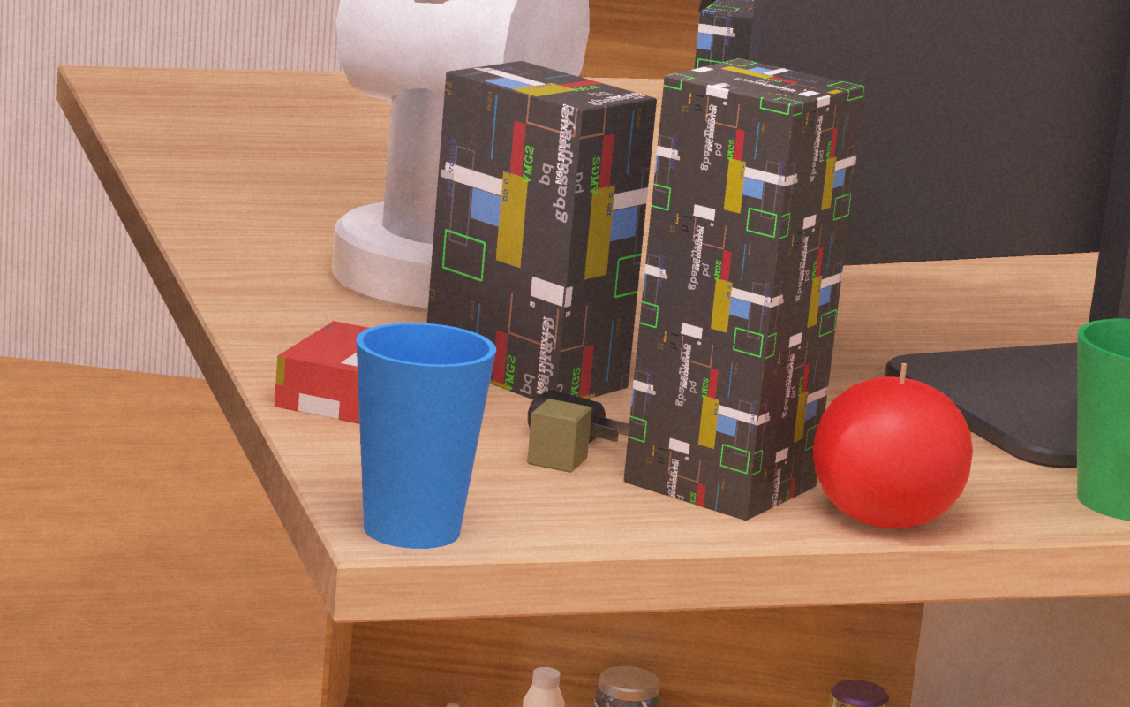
object length the cup at column 419, row 429 - 0.4 ft
depth of the box at column 542, row 224 - 5.1 ft
width of the cup at column 419, row 429 - 0.2 ft
width of the block at column 559, row 435 - 0.1 ft
measured depth of the block at column 559, row 435 - 4.8 ft
